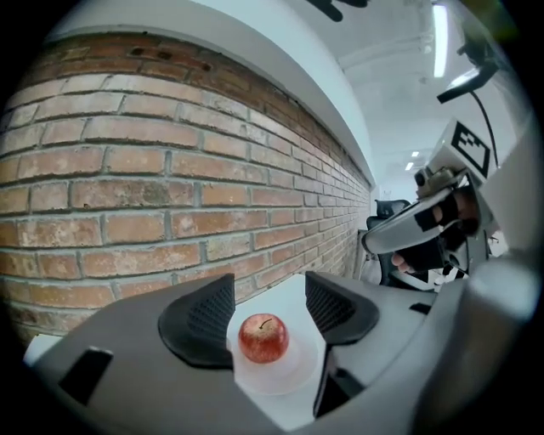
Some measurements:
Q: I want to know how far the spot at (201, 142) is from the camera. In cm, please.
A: 22.3 centimeters.
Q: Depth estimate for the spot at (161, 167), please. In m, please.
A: 0.178 meters.
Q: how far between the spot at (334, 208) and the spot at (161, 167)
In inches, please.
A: 30.1 inches.
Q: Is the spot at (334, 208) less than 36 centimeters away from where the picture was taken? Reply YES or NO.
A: NO.
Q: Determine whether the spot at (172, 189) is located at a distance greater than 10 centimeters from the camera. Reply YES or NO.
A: YES.
